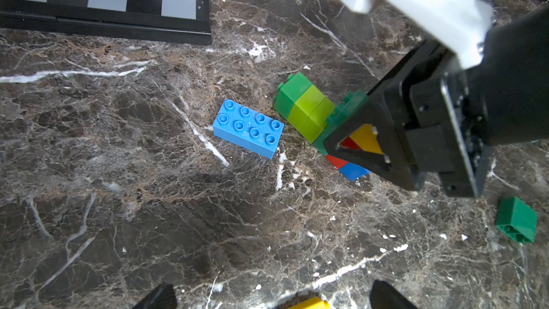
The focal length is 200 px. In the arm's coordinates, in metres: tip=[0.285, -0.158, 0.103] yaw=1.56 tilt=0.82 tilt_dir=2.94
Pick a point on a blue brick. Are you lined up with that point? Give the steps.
Blue brick: pixel (241, 126)
Spot straight below the gripper: (249, 272)
Error right in the picture ≈ -0.013 m
Error up in the picture ≈ 0.122 m
Picture right, in the arm's axes = (cos(yaw), sin(yaw)) = (cos(1.56), sin(1.56)) = (0.011, 1.000)
Picture up, in the arm's axes = (-sin(yaw), cos(yaw)) = (-1.000, 0.011)
Move = error right × picture right + error up × picture up = -0.013 × (0.011, 1.000) + 0.122 × (-1.000, 0.011) = (-0.122, -0.012) m
Target = tip + move = (0.285, -0.158) + (-0.122, -0.012) = (0.163, -0.170) m
Distance to move = √((-0.122)² + (-0.012)²) = 0.123 m
Lined up (within 0.02 m)? 0.123 ≥ 0.02, so no
